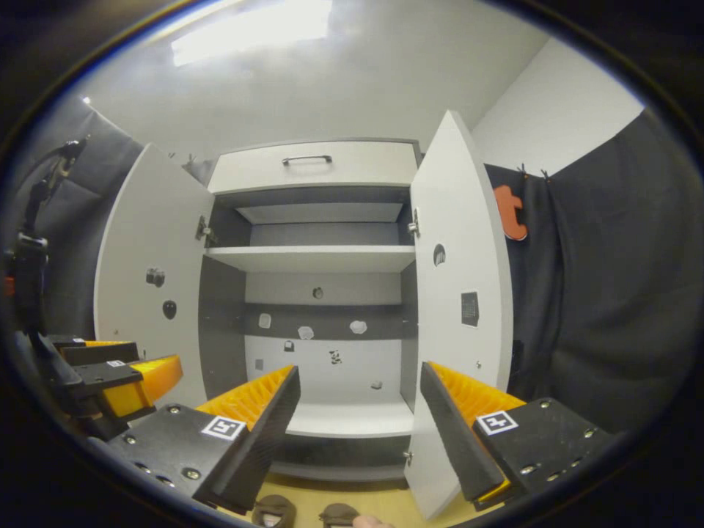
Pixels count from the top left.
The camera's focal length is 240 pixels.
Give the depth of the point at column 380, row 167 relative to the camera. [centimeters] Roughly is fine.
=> 48 cm.
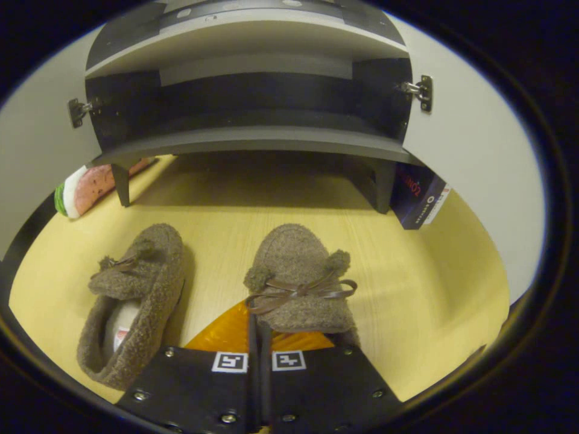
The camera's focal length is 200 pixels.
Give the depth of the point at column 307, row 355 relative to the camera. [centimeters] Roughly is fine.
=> 7 cm.
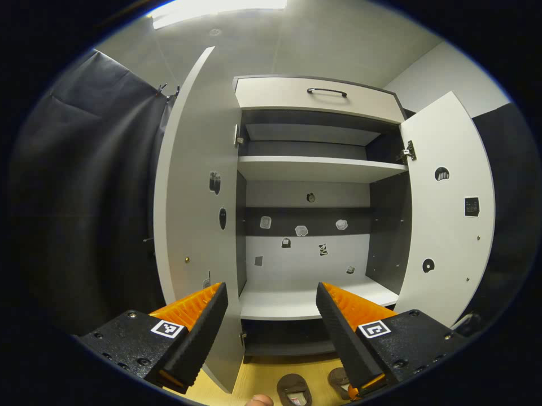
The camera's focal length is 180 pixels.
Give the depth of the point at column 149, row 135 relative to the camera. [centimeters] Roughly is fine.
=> 63 cm.
